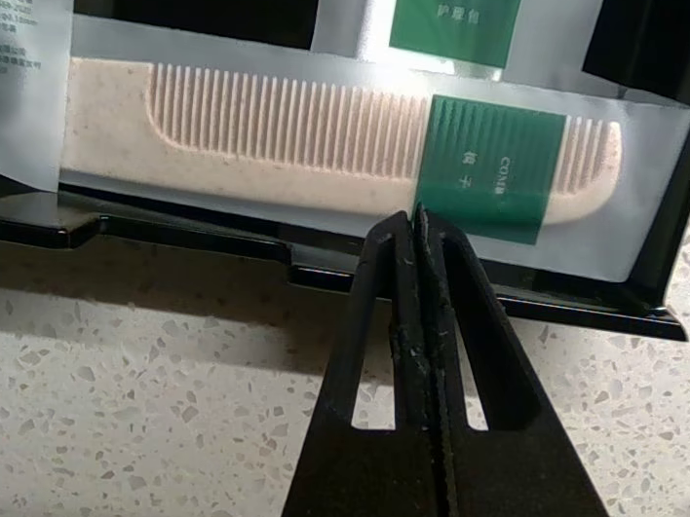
<question>From the camera, how far is the surface at (526, 148)? A rough figure will do. Use a full sentence.</question>
<answer>From the viewpoint of this photo, the surface at (526, 148) is 14 centimeters away.</answer>
<question>At what distance from the camera does the surface at (150, 382) appear? A rough figure will do. Use a full sentence.</question>
<answer>The z-distance from the camera to the surface at (150, 382) is 19 centimeters.</answer>
<question>The surface at (584, 308) closer than 6 centimeters to the lens?</question>
<answer>no</answer>
